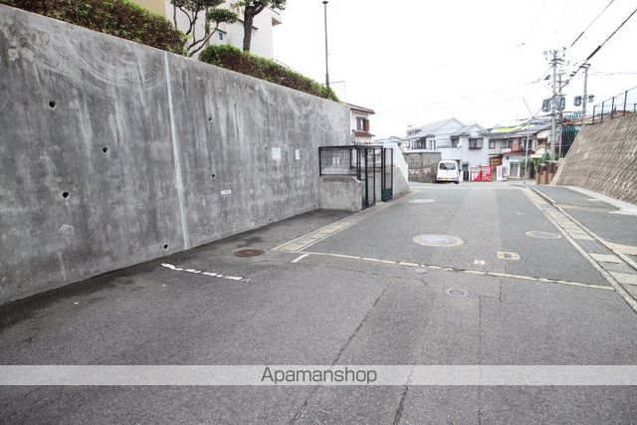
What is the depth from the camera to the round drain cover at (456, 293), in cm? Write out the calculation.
Edge pixels: (445, 292), (467, 292)
Actual size across the view ≈ 35.3 cm
Size in pixels = 467 − 445 = 22 px
Focal length ≈ 330 px
Distance from the camera = focal length × actual size / size in pixels = 330 × 35.3 / 22 = 529.5 cm
